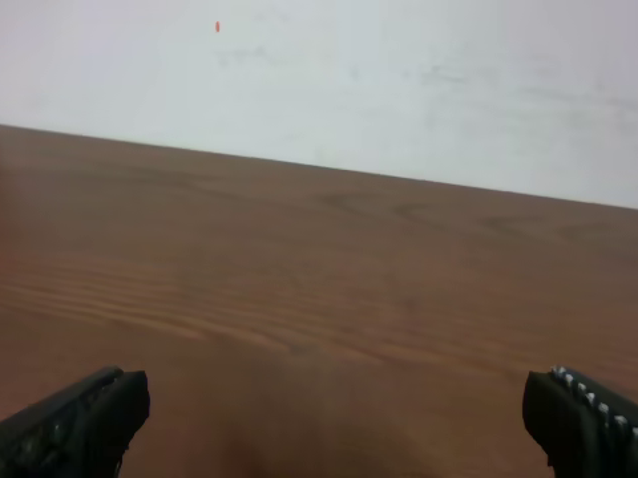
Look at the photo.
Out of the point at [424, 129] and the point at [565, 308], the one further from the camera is the point at [424, 129].
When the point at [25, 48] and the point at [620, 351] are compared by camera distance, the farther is the point at [25, 48].
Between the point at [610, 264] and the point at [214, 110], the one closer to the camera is the point at [610, 264].
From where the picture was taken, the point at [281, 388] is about two hundred ninety-five millimetres away.
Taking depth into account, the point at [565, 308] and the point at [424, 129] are two hundred ninety-four millimetres apart.
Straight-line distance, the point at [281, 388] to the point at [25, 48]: five hundred eighty-two millimetres.
